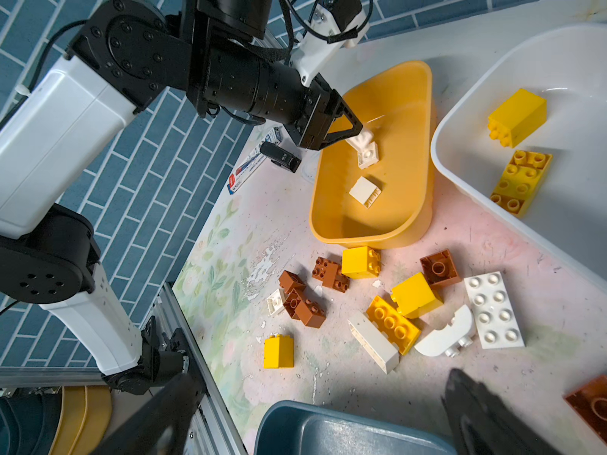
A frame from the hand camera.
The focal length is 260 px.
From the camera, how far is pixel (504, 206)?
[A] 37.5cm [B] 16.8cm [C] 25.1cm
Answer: C
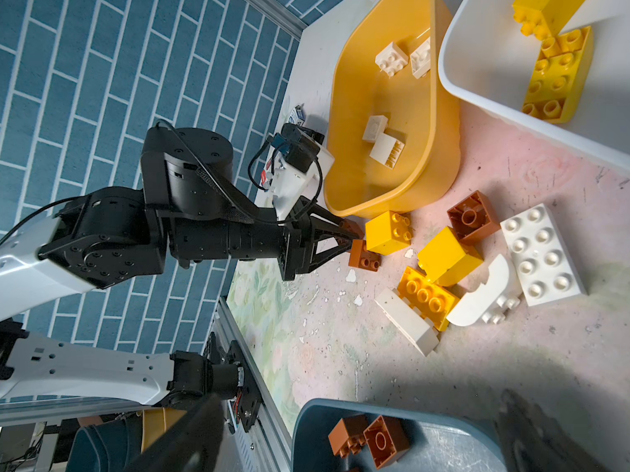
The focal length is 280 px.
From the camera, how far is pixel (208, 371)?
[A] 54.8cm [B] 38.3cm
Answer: A
